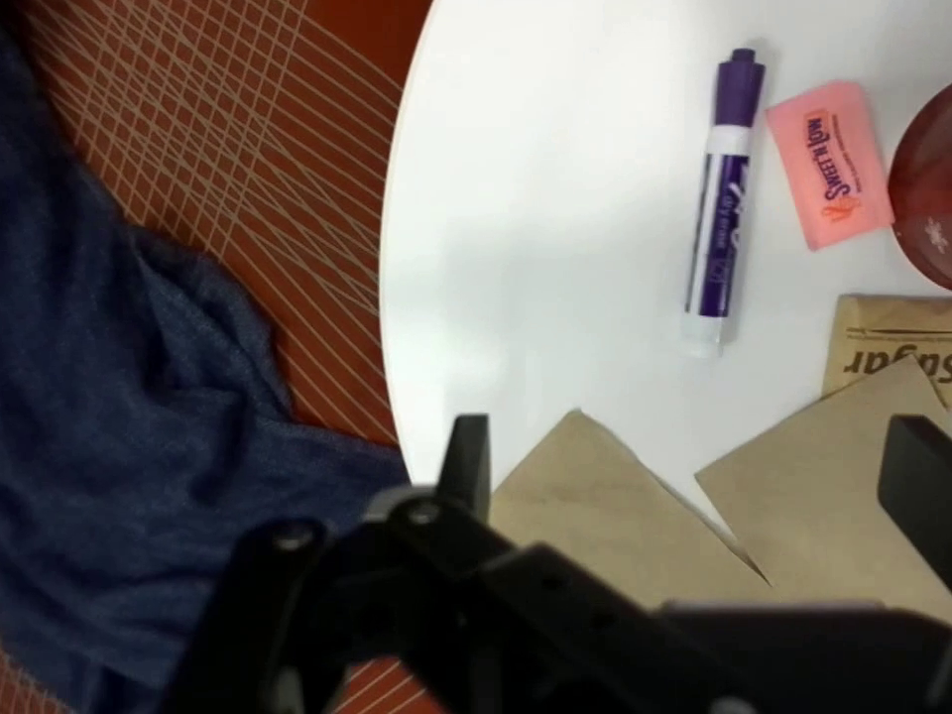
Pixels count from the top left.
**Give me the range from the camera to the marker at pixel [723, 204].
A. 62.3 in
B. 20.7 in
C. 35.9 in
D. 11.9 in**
D. 11.9 in

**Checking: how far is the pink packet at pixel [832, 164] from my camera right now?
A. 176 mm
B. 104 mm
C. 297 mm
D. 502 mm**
C. 297 mm

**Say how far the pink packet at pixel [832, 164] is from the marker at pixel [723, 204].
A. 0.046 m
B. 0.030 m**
A. 0.046 m

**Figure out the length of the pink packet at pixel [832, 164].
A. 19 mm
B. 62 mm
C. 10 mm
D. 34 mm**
B. 62 mm

